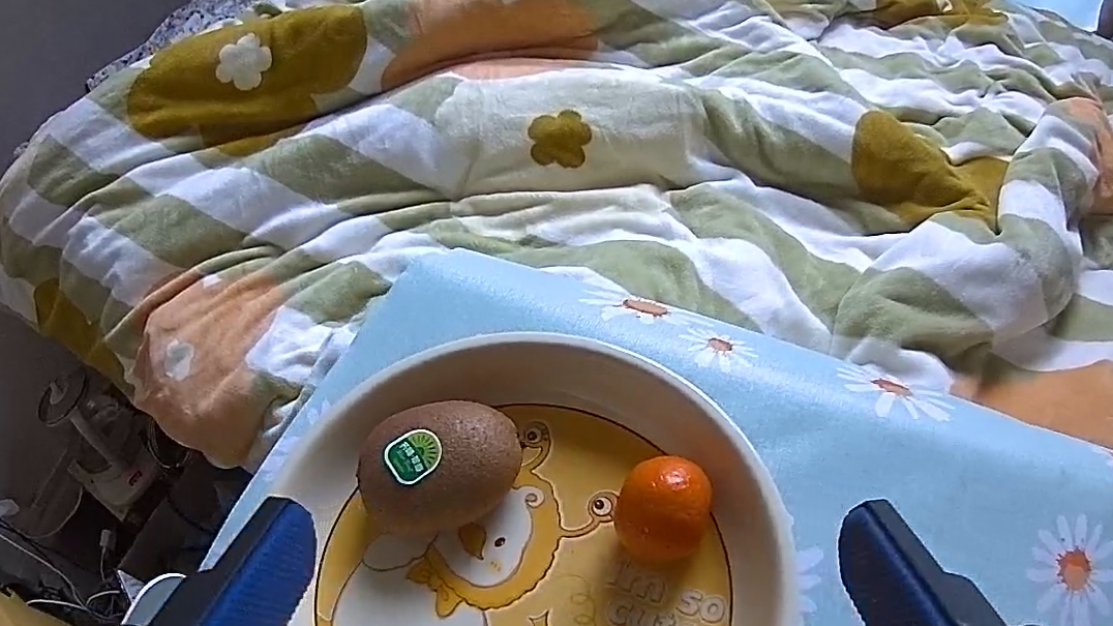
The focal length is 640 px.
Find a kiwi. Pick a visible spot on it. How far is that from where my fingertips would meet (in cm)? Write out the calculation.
Where the fingertips would meet: pixel (576, 505), depth: about 12.9 cm
Kiwi: pixel (441, 465), depth: about 21.9 cm
Forward = object depth - fingertip depth = 21.9 - 12.9 = 9.0 cm
Right of the fingertips: about -4.7 cm
Down from the fingertips: about 1.1 cm
Total distance = sqrt(forward^2 + right^2 + down^2) = sqrt(9.0^2 + (-4.7)^2 + 1.1^2) = 10.2 cm
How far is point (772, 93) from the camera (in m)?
0.62
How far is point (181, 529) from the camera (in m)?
0.75
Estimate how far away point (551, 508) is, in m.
0.24
